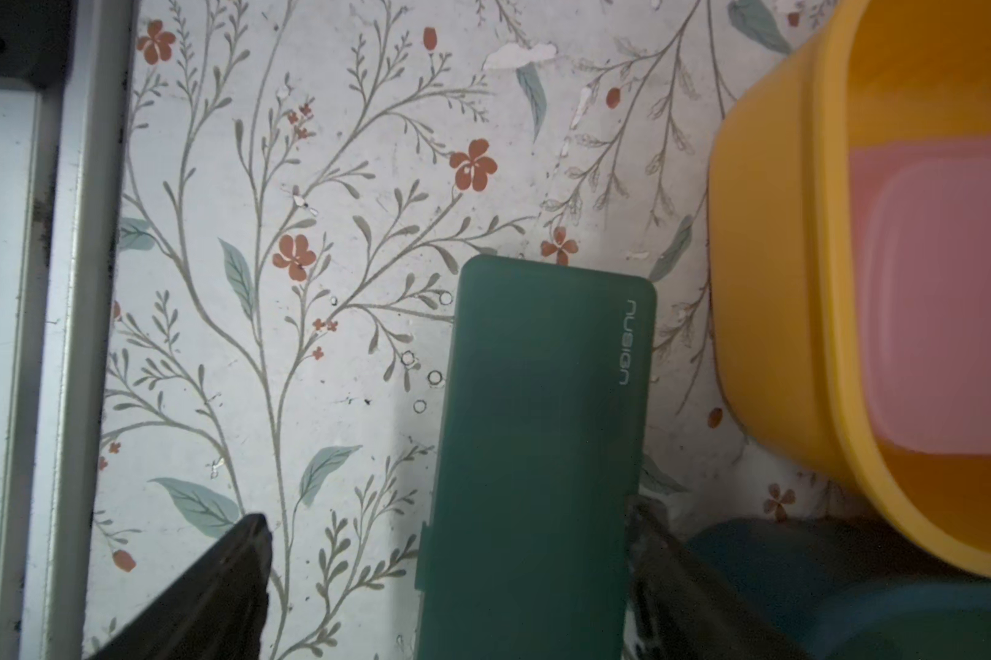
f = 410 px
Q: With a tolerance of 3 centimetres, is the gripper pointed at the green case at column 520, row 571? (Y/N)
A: N
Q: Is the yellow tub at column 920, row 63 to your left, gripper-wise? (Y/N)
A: N
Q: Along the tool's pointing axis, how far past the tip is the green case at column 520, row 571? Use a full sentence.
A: Looking down the gripper's axis, the fingertips are behind the green case at column 520, row 571 by 0.9 inches.
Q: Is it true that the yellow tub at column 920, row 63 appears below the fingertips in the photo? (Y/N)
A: N.
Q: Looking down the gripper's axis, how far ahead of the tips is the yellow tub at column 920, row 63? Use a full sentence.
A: Only counting the approach direction, the yellow tub at column 920, row 63 is forward of the fingertip plane by 4.8 inches.
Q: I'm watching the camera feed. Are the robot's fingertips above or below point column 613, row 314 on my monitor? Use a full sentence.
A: In the picture, the robot's fingertips are below point column 613, row 314.
